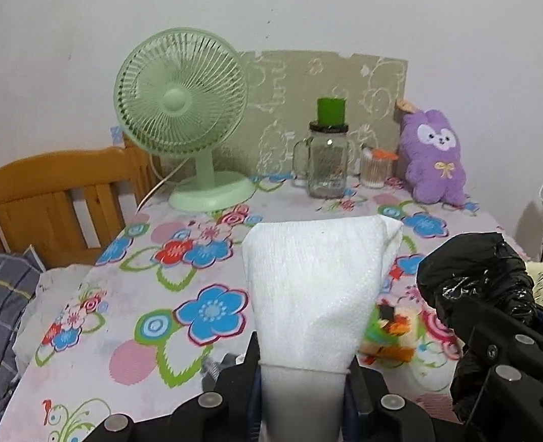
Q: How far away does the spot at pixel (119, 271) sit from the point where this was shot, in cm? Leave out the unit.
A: 42
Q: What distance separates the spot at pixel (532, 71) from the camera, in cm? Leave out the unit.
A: 53
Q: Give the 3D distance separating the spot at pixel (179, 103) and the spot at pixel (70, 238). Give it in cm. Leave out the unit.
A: 63
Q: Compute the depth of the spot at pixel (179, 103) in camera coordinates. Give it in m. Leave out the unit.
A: 0.43
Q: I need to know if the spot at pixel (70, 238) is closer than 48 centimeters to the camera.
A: no
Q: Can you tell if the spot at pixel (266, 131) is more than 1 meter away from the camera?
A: no
